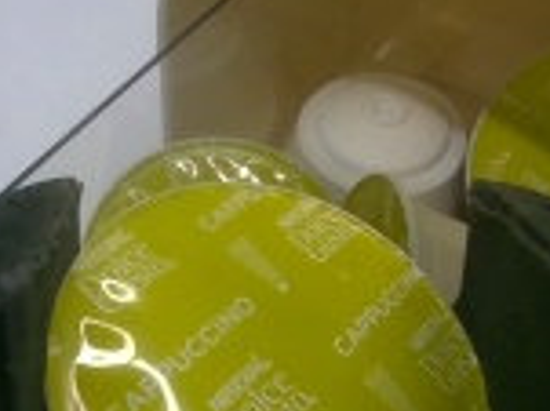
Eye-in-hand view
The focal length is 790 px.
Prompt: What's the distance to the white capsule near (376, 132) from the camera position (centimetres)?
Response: 16.9 cm

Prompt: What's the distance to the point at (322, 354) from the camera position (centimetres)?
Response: 9.0 cm

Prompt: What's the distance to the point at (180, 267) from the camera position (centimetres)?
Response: 9.1 cm

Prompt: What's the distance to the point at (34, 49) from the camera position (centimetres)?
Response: 42.3 cm

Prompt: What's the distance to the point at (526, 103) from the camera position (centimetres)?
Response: 16.0 cm

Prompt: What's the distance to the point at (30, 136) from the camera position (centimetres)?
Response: 37.2 cm

